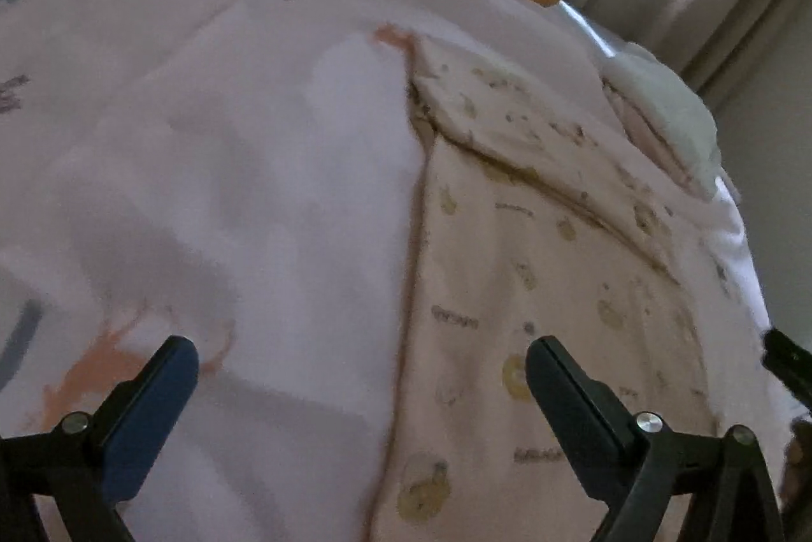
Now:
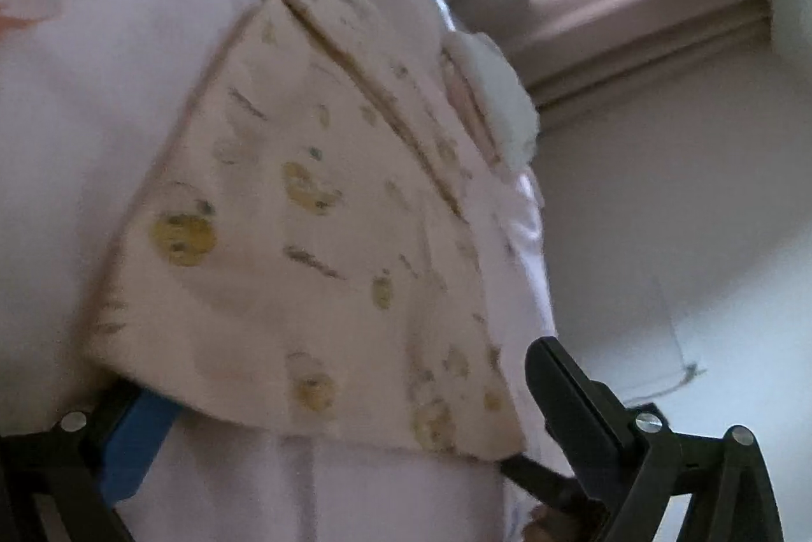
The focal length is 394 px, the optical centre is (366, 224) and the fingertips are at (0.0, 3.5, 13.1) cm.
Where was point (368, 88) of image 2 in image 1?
[557, 193]
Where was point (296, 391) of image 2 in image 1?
out of view
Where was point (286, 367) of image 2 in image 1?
out of view
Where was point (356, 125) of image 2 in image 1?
[557, 254]
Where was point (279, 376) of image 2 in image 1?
out of view
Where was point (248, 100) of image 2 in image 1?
[453, 311]
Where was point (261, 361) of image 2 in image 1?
out of view
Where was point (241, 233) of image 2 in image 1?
[473, 469]
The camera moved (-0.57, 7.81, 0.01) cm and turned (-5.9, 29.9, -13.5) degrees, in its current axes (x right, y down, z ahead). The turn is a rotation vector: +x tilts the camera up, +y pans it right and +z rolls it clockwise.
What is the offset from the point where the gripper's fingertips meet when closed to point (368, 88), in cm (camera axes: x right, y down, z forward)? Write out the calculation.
Same point in image 1: (557, 193)
Lens distortion: too large to triangulate
Depth by eye: about 32.5 cm
Right of the camera: about 0.2 cm
Down from the camera: about -11.7 cm
Offset = (right, down, depth) - fingertips = (0.2, -11.7, 32.5) - (0.0, 3.5, 13.1) = (0.2, -15.2, 19.4) cm
Between the fingers? no
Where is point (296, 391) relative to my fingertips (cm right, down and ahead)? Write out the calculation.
Same point in image 1: out of view, so can't triangulate
Depth by eye: about 12.0 cm
Right of the camera: about -2.3 cm
Down from the camera: about 5.5 cm
Offset = (right, down, depth) - fingertips = (-2.3, 5.5, 12.0) - (0.0, 3.5, 13.1) = (-2.3, 2.0, -1.1) cm
Between the fingers? maybe
